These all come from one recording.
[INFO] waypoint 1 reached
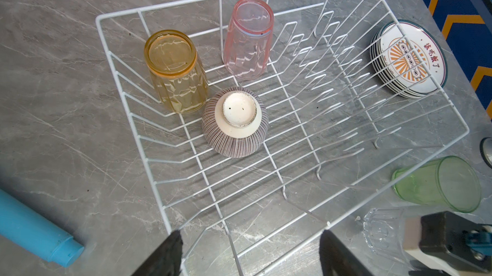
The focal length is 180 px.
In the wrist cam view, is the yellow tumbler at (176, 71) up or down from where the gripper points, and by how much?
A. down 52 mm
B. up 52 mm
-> B
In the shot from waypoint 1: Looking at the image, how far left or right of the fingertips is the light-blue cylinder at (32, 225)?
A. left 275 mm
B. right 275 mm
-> A
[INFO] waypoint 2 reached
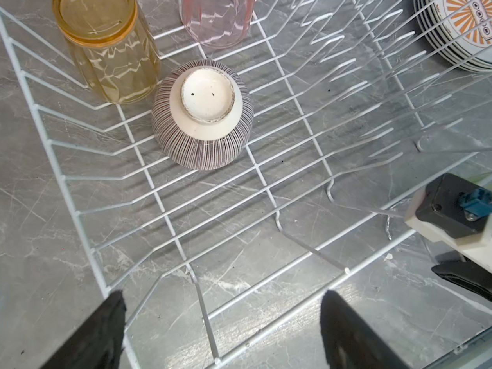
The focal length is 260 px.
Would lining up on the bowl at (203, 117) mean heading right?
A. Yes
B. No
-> B
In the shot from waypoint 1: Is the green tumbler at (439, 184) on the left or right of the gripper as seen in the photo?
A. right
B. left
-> A
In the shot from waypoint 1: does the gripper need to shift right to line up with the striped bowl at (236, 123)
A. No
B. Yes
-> A
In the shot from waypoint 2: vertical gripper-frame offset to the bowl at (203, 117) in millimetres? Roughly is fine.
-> Up 10 mm
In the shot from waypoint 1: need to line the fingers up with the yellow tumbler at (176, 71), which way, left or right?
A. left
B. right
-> A
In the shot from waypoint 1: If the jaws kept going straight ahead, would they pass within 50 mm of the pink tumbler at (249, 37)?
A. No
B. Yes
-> A
